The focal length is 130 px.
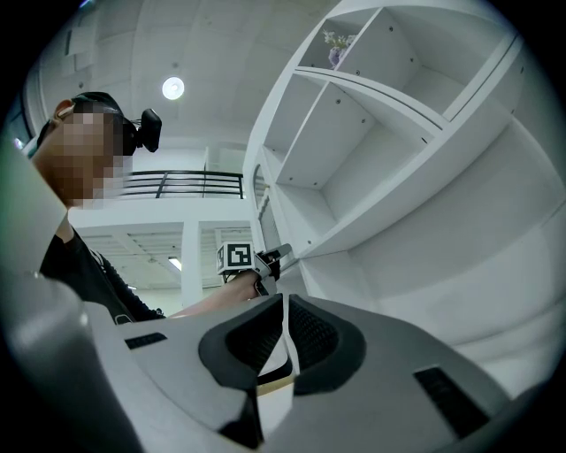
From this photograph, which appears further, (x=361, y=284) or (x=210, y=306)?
(x=361, y=284)

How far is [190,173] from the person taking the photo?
239.2 centimetres

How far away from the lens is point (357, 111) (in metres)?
0.32

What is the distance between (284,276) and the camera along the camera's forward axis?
21.41 inches

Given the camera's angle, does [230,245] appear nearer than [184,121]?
Yes

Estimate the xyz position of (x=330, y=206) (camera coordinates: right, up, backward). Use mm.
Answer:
(208, 91, -585)

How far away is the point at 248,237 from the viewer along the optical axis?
287.6 centimetres

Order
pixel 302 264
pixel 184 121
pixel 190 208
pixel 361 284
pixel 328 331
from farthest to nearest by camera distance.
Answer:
1. pixel 184 121
2. pixel 190 208
3. pixel 361 284
4. pixel 302 264
5. pixel 328 331

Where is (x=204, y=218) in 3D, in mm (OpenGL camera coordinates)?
(-1204, 114, -1840)

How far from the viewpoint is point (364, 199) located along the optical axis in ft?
1.43

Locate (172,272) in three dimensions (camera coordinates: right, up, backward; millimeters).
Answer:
(-3766, -1527, -3564)

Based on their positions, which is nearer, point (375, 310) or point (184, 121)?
point (375, 310)

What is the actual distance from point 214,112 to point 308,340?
465.6 centimetres

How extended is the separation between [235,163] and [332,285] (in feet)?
14.66

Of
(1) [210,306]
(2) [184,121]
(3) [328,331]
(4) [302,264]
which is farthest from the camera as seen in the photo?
(2) [184,121]

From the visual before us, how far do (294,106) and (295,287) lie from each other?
88.4cm

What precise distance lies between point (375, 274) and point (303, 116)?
79.3cm

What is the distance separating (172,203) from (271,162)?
202.8cm

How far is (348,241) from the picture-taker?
1.193 ft

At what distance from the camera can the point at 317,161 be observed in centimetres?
48.3

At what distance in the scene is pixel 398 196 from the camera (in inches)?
7.35

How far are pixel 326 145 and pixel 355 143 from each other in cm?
12.7

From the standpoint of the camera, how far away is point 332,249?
0.40m
